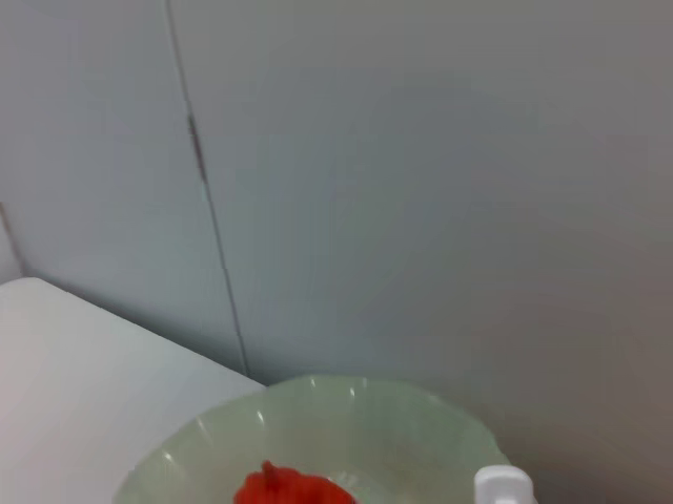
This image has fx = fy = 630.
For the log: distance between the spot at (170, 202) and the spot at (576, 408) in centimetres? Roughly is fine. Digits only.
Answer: 34
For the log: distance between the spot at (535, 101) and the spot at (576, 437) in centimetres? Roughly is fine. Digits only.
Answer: 19
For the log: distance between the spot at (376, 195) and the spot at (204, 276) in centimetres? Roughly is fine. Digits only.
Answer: 22
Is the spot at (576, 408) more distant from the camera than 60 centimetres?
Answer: no
